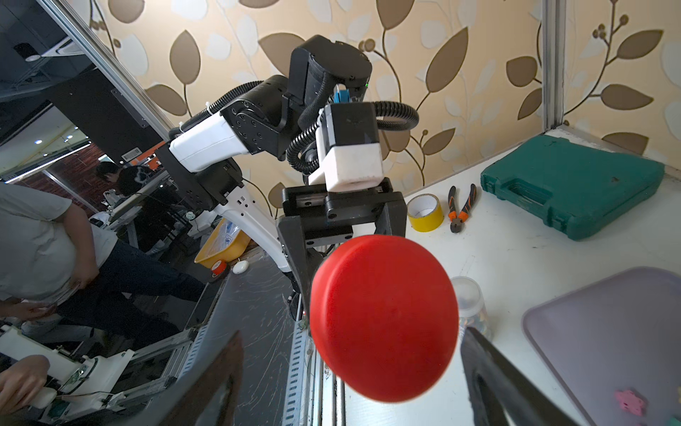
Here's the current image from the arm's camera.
Operator: Tell me whether the red lid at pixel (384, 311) is left or right of the grey tray at pixel (604, 334) in the image.
Robot: left
Operator: Which direction, right or left, would a robot push the green case at pixel (573, 184) to get it to the red lid?
Robot: left
Operator: Assuming the green case at pixel (573, 184) stays put, should the red lid be carried down or up in the picture to reach it?
Robot: up
Operator: Does the red lid measure over 4cm across?
Robot: yep
Operator: Which is it for the red lid to reach the green case at pixel (573, 184): farther from the camera, or closer to it?
Robot: farther
Operator: Does sliding the grey tray at pixel (604, 334) across to the red lid bring it closer to the camera or take it farther from the camera?
Robot: closer
